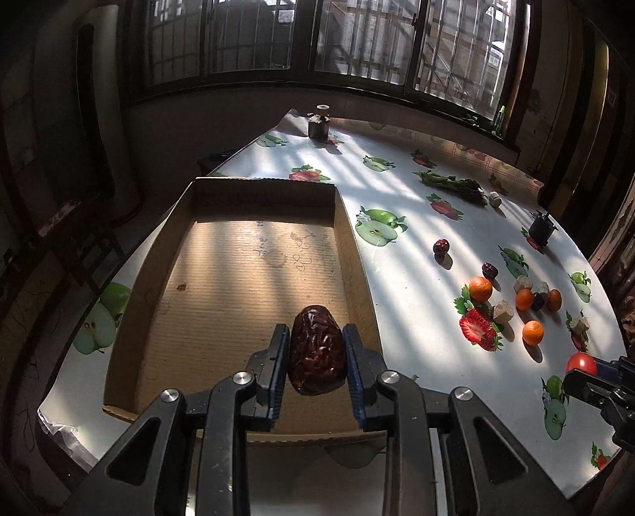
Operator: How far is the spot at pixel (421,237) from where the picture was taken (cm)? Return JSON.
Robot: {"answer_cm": 33.2}
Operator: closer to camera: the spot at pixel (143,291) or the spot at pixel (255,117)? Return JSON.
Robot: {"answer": "spot at pixel (143,291)"}
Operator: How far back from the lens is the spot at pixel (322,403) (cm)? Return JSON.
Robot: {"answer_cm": 16.8}
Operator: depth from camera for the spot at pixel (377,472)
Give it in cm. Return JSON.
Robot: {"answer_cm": 13.1}
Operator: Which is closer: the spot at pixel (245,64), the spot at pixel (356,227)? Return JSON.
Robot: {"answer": "spot at pixel (356,227)"}
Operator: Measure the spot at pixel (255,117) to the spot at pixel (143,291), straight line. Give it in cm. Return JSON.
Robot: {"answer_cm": 134.6}
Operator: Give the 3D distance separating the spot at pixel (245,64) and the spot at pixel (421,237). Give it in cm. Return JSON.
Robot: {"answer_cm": 160.9}
